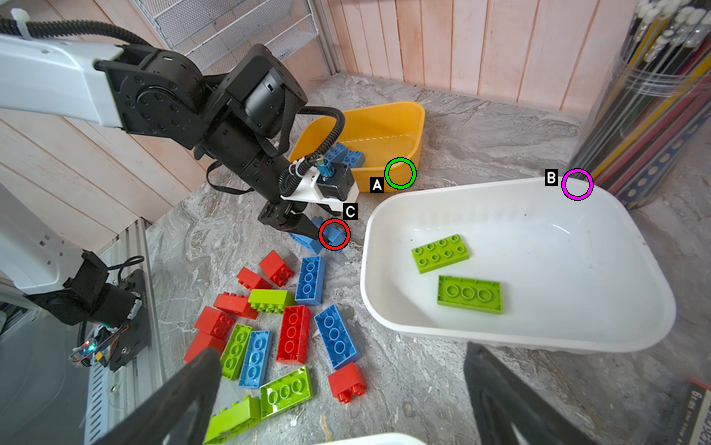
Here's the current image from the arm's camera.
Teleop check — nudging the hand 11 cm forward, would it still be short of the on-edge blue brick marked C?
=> Yep.
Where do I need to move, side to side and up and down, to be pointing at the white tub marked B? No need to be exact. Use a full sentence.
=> To point right at the white tub marked B, I need to shift 25 cm to the right and 0 cm up.
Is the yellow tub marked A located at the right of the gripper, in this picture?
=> Yep.
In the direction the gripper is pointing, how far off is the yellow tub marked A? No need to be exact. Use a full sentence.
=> In the pointing direction, the distance still to close between the jaws and the yellow tub marked A is 31 cm.
